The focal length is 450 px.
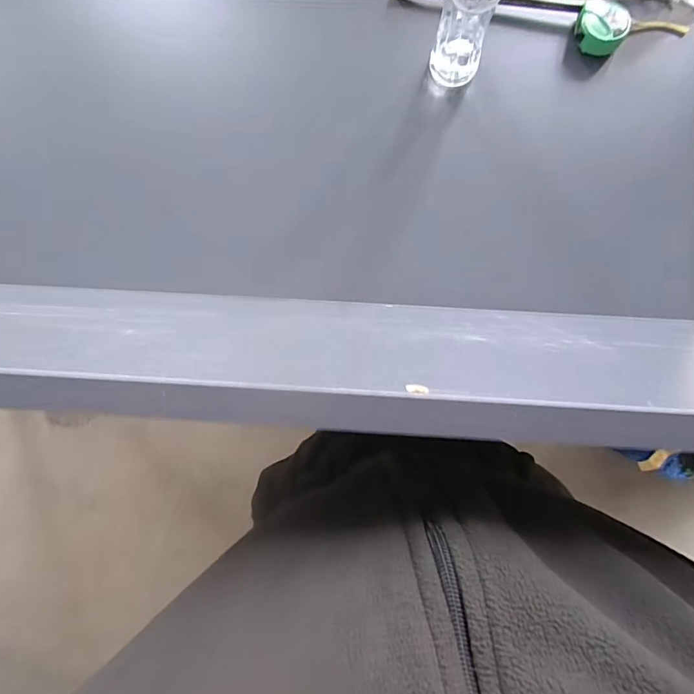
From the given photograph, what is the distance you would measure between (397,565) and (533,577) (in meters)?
0.06

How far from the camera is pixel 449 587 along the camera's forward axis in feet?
0.68

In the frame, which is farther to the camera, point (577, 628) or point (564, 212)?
point (564, 212)

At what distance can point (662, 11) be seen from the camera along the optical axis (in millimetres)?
601

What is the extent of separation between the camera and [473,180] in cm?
66.5

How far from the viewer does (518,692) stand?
181 mm

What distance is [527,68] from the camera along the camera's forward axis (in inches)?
24.07

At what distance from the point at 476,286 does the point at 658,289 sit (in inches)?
9.94

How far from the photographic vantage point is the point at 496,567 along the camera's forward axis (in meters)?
0.21

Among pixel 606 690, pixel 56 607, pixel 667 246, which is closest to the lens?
pixel 606 690

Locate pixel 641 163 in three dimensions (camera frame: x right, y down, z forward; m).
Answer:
(0.418, -0.264, 0.596)

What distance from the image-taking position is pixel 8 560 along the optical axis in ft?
4.89

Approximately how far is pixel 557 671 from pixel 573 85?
0.71 meters

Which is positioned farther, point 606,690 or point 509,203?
point 509,203

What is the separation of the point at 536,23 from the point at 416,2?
7.02 inches

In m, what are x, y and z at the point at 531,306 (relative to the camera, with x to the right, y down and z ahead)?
(0.298, -0.071, 0.704)

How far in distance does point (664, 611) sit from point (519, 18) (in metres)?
0.73

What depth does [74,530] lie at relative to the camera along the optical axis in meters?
1.53

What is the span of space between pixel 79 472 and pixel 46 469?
9.4 centimetres

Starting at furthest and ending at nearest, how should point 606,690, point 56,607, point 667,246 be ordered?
point 56,607 > point 667,246 > point 606,690

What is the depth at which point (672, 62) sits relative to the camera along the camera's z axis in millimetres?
592

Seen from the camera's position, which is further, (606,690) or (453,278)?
(453,278)

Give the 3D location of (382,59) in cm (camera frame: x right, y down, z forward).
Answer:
(5.5, -43.8, 62.9)
